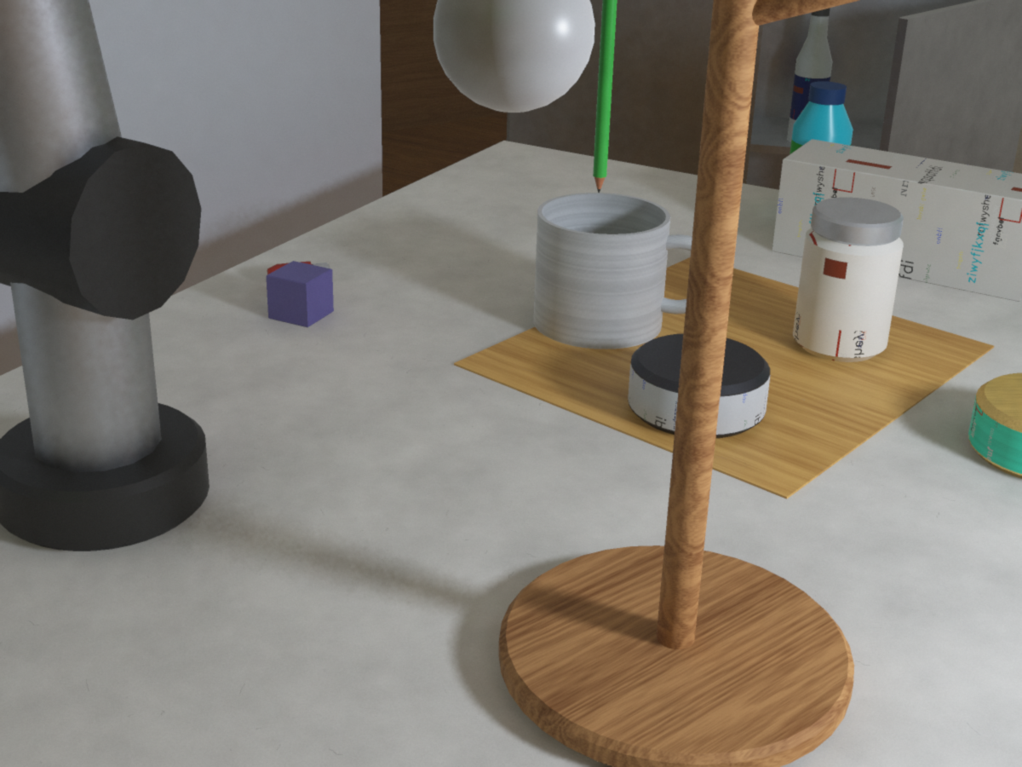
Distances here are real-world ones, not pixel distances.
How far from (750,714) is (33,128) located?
40.2 cm

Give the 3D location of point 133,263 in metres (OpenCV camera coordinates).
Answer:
(-0.179, -0.057, 0.643)

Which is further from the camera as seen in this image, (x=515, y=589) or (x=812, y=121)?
(x=812, y=121)

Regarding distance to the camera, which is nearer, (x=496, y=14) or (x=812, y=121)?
(x=496, y=14)

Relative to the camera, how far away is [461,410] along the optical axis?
839 mm

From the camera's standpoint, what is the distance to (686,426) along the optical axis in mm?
556

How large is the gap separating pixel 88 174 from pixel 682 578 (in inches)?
12.57

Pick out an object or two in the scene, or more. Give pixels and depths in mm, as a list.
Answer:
- jar (848, 279): 884 mm
- mug (603, 269): 898 mm

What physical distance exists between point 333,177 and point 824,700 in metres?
0.961

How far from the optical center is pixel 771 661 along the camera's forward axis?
597 mm

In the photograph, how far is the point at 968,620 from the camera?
65.3 centimetres

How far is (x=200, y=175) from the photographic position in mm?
1228

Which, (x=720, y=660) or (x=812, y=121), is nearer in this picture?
(x=720, y=660)

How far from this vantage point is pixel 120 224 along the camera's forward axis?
0.630 metres

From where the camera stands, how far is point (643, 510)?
0.737 meters

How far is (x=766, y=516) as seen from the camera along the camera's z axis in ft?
2.410

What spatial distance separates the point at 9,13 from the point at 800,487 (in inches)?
18.54

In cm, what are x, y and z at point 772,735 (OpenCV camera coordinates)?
(10.7, 14.3, 55.4)
